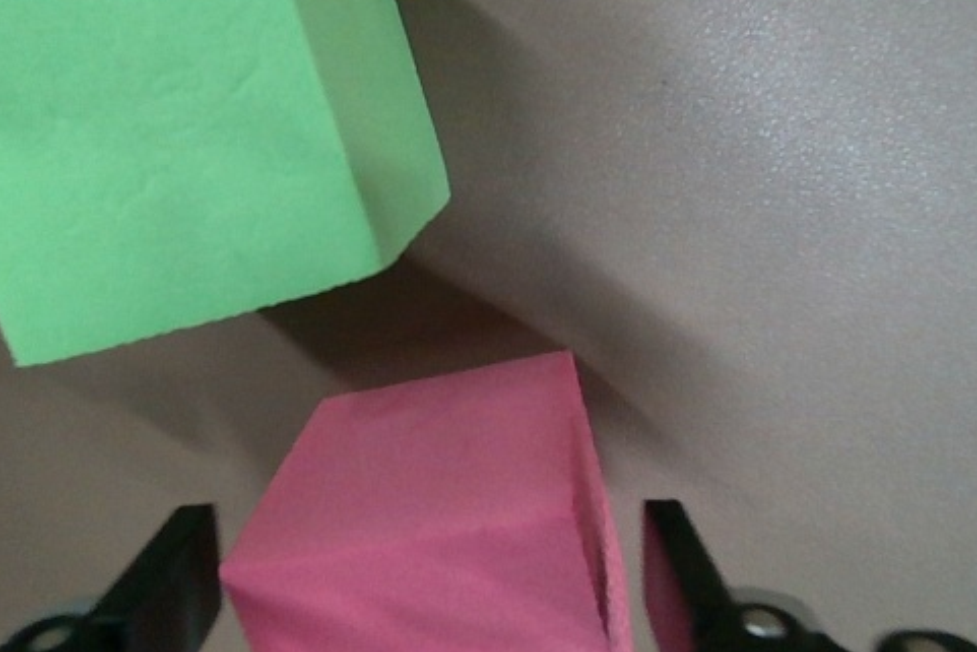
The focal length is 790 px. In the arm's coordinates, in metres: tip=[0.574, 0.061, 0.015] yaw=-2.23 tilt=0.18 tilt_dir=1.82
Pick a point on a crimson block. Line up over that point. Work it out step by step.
Crimson block: at (441, 545)
Where the gripper would land: (432, 518)
Offset right in the image ≈ 0.009 m
Offset up in the image ≈ 0.026 m (measured parallel to the ground, though from here the point appears below the landing spot)
Image right, in the arm's axes = (cos(yaw), sin(yaw)) = (cos(-2.23), sin(-2.23)) = (-0.612, -0.790)
Image up, in the arm's axes = (-sin(yaw), cos(yaw)) = (0.790, -0.612)
Move = offset right × image right + offset up × image up = 0.009 × (-0.612, -0.790) + 0.026 × (0.790, -0.612) = (0.015, -0.023) m
Goal = tip + move = (0.574, 0.061) + (0.015, -0.023) = (0.589, 0.038) m
Distance to move = √(0.015² + (-0.023)²) = 0.027 m
Already lined up (within 0.02 m)? 0.027 ≥ 0.02, so no
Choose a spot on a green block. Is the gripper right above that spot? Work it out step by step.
Green block: at (137, 88)
Where the gripper would land: (432, 518)
Offset right in the image ≈ -0.030 m
Offset up in the image ≈ 0.092 m
Image right, in the arm's axes = (cos(yaw), sin(yaw)) = (cos(-2.23), sin(-2.23)) = (-0.612, -0.790)
Image up, in the arm's axes = (-sin(yaw), cos(yaw)) = (0.790, -0.612)
Move = offset right × image right + offset up × image up = -0.030 × (-0.612, -0.790) + 0.092 × (0.790, -0.612) = (0.091, -0.033) m
Goal = tip + move = (0.574, 0.061) + (0.091, -0.033) = (0.665, 0.028) m
Distance to move = √(0.091² + (-0.033)²) = 0.097 m
Lined up (within 0.02 m)? 0.097 ≥ 0.02, so no
